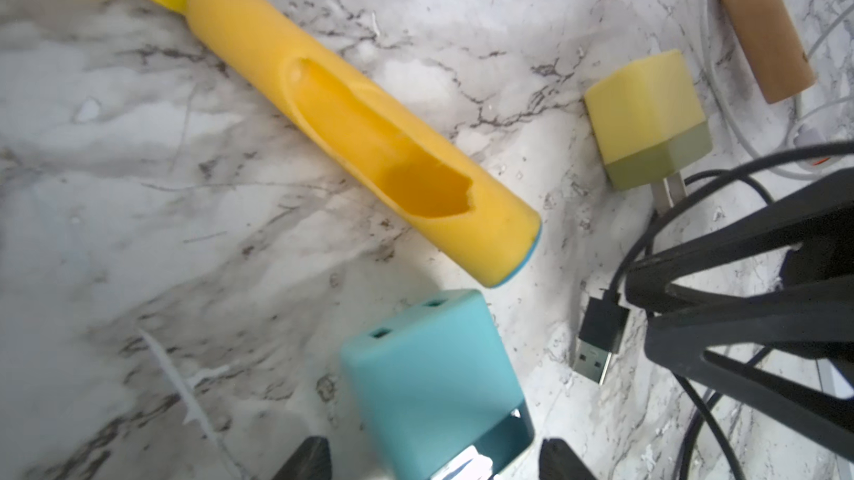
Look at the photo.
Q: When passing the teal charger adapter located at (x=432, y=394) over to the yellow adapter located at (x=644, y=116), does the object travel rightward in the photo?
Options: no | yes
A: yes
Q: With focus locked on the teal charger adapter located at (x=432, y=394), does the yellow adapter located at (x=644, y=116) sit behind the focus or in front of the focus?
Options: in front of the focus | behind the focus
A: behind the focus
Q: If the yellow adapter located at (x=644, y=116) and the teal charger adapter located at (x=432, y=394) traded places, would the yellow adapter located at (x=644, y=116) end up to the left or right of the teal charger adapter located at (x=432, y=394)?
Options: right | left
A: left
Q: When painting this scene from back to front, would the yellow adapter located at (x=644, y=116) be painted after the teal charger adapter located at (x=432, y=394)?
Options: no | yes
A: no
